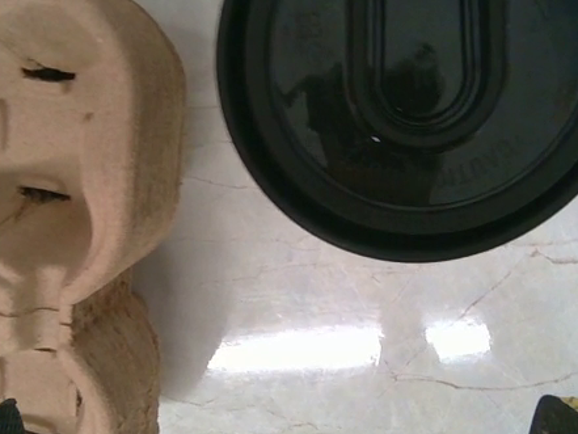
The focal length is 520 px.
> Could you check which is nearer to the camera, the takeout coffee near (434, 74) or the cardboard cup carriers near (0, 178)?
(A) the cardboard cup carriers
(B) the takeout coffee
B
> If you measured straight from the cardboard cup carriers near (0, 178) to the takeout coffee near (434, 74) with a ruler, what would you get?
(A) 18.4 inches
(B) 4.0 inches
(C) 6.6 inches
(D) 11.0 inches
C
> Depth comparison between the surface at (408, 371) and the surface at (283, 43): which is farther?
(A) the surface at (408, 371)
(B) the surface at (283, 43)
A
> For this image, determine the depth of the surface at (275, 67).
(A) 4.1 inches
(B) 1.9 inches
A
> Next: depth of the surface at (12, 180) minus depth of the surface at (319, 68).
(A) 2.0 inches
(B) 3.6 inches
B
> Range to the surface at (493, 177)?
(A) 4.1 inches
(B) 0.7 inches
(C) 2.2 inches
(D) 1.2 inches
A
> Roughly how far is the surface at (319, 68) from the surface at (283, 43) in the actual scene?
0.3 inches
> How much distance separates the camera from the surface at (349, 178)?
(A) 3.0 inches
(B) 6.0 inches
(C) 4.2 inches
C
